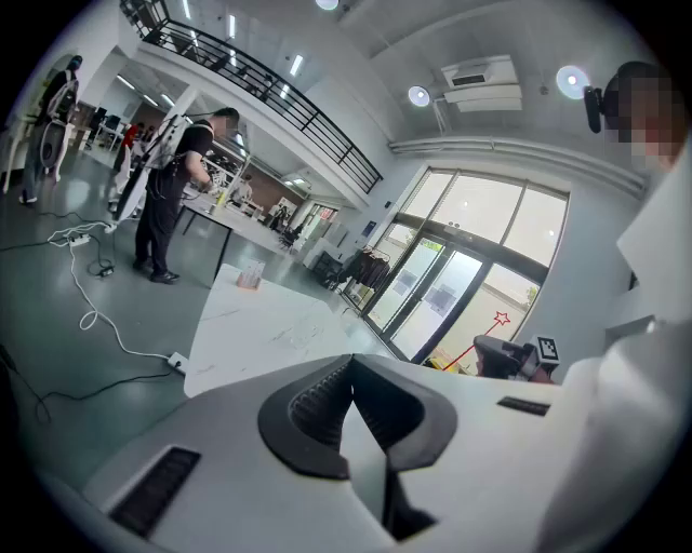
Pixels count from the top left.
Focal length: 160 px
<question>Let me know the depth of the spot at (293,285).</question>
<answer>The spot at (293,285) has a depth from the camera of 3.17 m.</answer>
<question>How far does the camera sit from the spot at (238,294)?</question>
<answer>The spot at (238,294) appears at a camera distance of 0.62 m.</answer>
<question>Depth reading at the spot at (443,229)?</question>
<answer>The distance from the camera to the spot at (443,229) is 3.16 m.</answer>
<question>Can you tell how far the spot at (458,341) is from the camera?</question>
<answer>Relative to the camera, the spot at (458,341) sits at a depth of 2.36 m.</answer>
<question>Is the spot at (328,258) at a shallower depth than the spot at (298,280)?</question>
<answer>no</answer>
